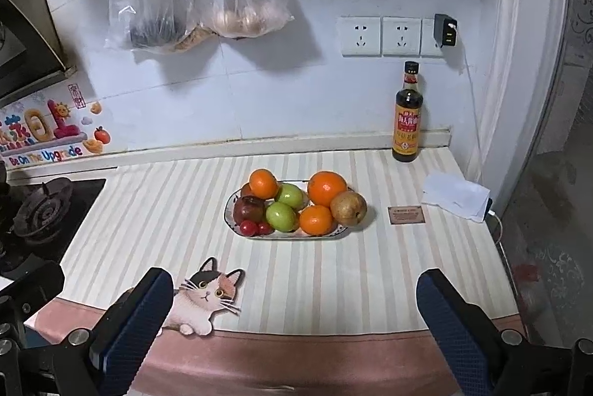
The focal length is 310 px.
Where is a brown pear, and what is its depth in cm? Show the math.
Location: (348, 208)
Opposite edges: (341, 192), (357, 225)
Size in the image = √((357 − 341)² + (225 − 192)²) = 37 px
Physical size ≈ 6.6 cm
Depth = focal length × physical size ÷ size in the image = 310 × 6.6 ÷ 37 = 55.3 cm
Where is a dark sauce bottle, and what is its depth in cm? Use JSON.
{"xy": [406, 114], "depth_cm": 65.0}
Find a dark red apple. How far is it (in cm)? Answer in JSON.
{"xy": [249, 209], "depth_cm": 58.6}
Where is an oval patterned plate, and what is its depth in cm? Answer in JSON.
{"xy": [290, 236], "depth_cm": 59.3}
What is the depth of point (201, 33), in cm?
57.3
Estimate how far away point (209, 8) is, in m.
0.49
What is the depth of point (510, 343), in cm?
6.3
